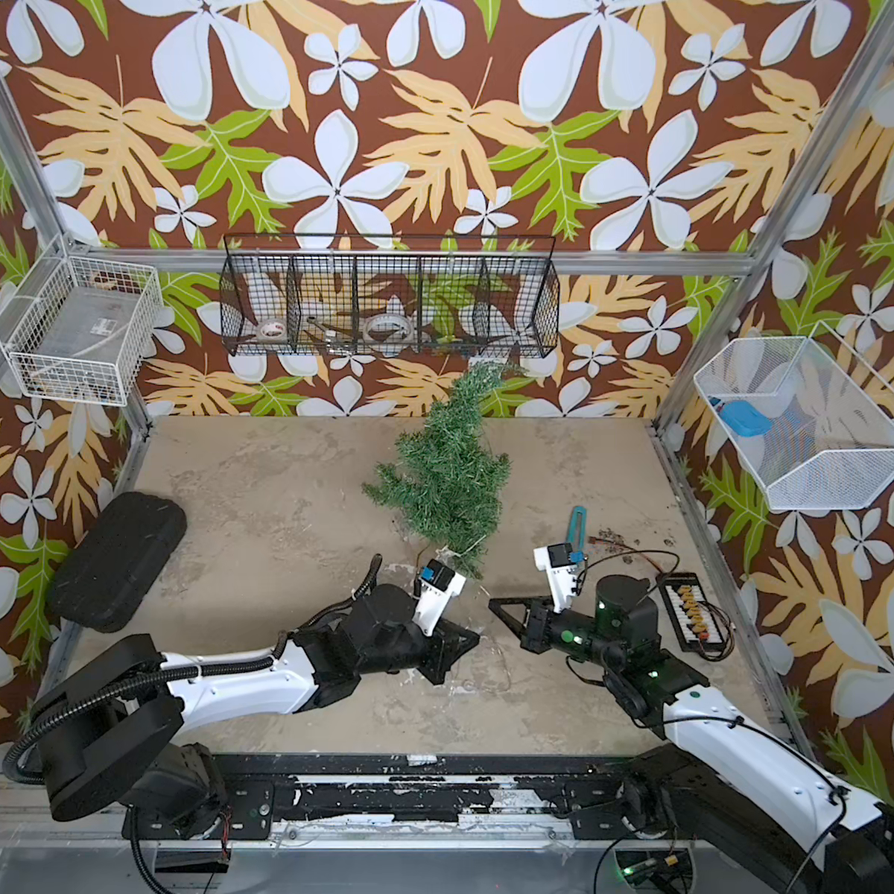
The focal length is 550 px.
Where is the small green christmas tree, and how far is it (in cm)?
(445, 480), 79.0 cm
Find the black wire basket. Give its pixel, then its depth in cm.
(374, 294), 98.7 cm
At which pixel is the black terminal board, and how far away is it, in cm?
(690, 612), 92.8 cm
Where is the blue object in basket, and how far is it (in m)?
(747, 419), 0.874 m
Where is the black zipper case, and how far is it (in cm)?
(124, 546), 95.6 cm
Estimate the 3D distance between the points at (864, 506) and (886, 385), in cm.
16.3
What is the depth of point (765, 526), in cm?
95.1
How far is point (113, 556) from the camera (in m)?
0.954
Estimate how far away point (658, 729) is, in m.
0.606
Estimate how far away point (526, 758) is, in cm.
81.7
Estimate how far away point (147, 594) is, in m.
0.966
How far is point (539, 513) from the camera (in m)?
1.076
